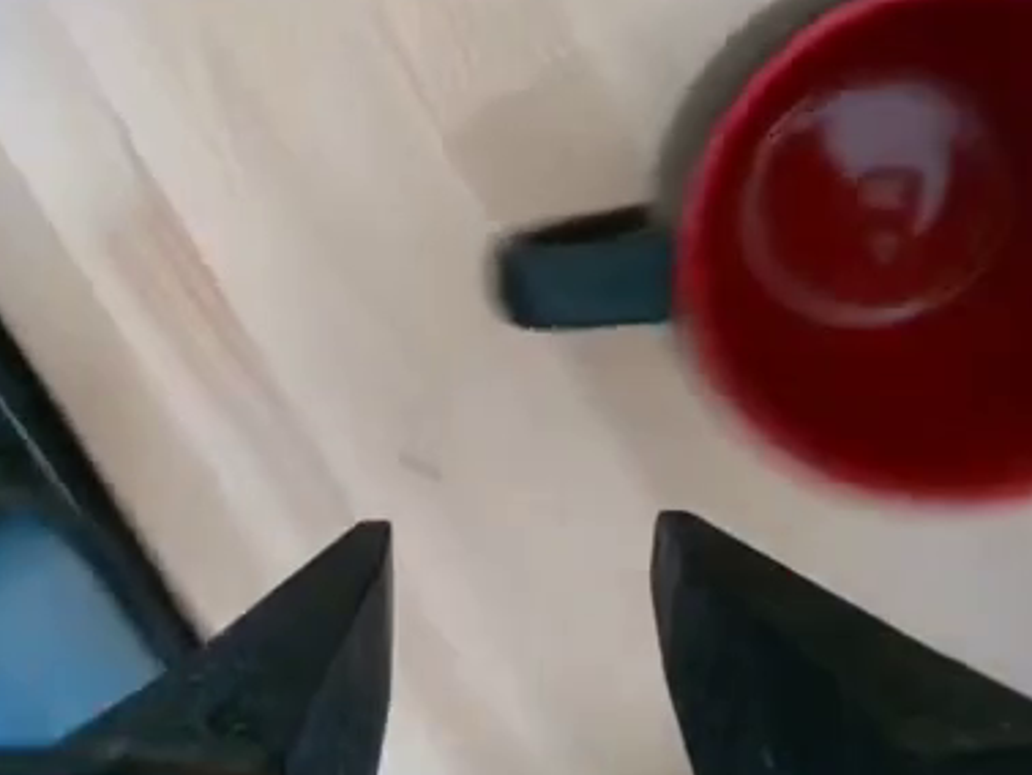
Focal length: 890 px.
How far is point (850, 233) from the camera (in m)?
0.231
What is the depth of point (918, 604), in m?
0.264
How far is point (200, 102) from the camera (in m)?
0.281
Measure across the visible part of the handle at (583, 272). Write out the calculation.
Physical size ≈ 3.4 cm
Edge pixels: (580, 217), (588, 329)
Size in the image = √((588 - 580)² + (329 - 217)²) = 112 px
